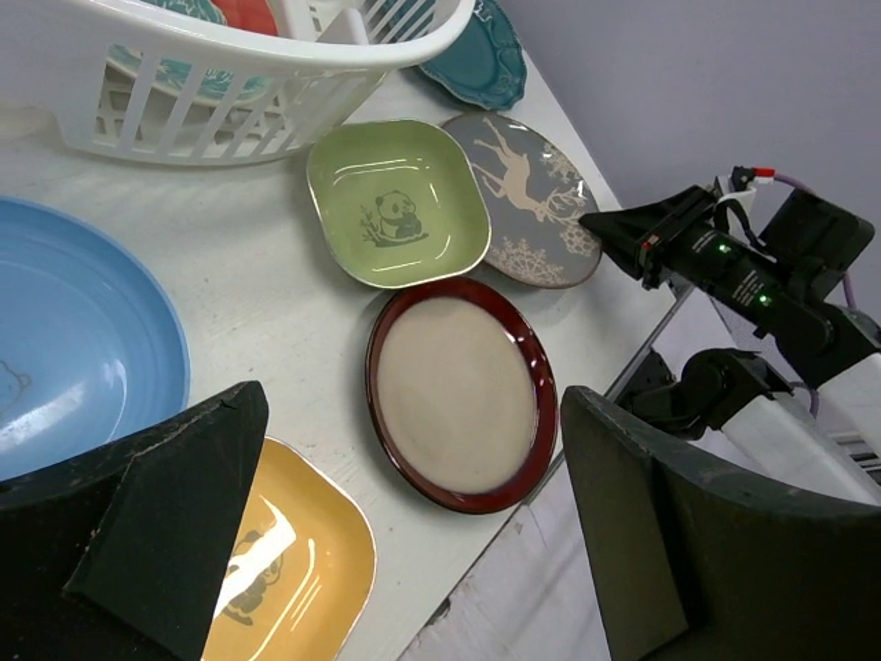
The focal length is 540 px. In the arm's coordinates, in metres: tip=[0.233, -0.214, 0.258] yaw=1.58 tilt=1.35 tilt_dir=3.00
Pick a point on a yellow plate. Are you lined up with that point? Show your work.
Yellow plate: at (300, 570)
Spot straight below the gripper: (197, 492)
Gap right in the image ≈ 0.072 m
Gap up in the image ≈ -0.044 m
Image right, in the arm's axes = (cos(yaw), sin(yaw)) = (cos(1.58), sin(1.58)) = (-0.009, 1.000)
Image up, in the arm's axes = (-sin(yaw), cos(yaw)) = (-1.000, -0.009)
Move = gap right * image right + gap up * image up = 0.072 * (-0.009, 1.000) + (-0.044) * (-1.000, -0.009) = (0.043, 0.072) m
Target = tip + move = (0.233, -0.214) + (0.043, 0.072) = (0.276, -0.142) m
Distance to move = sqrt(0.043^2 + 0.072^2) = 0.084 m
Lined up (within 0.02 m)? 0.084 >= 0.02, so no
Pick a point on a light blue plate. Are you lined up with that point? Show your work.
Light blue plate: at (92, 344)
Spot straight below the gripper: (197, 492)
Gap right in the image ≈ -0.074 m
Gap up in the image ≈ 0.077 m
Image right, in the arm's axes = (cos(yaw), sin(yaw)) = (cos(1.58), sin(1.58)) = (-0.009, 1.000)
Image up, in the arm's axes = (-sin(yaw), cos(yaw)) = (-1.000, -0.009)
Move = gap right * image right + gap up * image up = -0.074 * (-0.009, 1.000) + 0.077 * (-1.000, -0.009) = (-0.076, -0.075) m
Target = tip + move = (0.233, -0.214) + (-0.076, -0.075) = (0.157, -0.289) m
Distance to move = sqrt((-0.076)^2 + (-0.075)^2) = 0.107 m
Lined up (within 0.02 m)? 0.107 >= 0.02, so no
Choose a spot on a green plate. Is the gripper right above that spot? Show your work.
Green plate: at (399, 203)
Spot straight below the gripper: (197, 492)
Gap right in the image ≈ 0.127 m
Gap up in the image ≈ 0.265 m
Image right, in the arm's axes = (cos(yaw), sin(yaw)) = (cos(1.58), sin(1.58)) = (-0.009, 1.000)
Image up, in the arm's axes = (-sin(yaw), cos(yaw)) = (-1.000, -0.009)
Move = gap right * image right + gap up * image up = 0.127 * (-0.009, 1.000) + 0.265 * (-1.000, -0.009) = (-0.266, 0.125) m
Target = tip + move = (0.233, -0.214) + (-0.266, 0.125) = (-0.033, -0.089) m
Distance to move = sqrt((-0.266)^2 + 0.125^2) = 0.294 m
Lined up (within 0.02 m)? 0.294 >= 0.02, so no
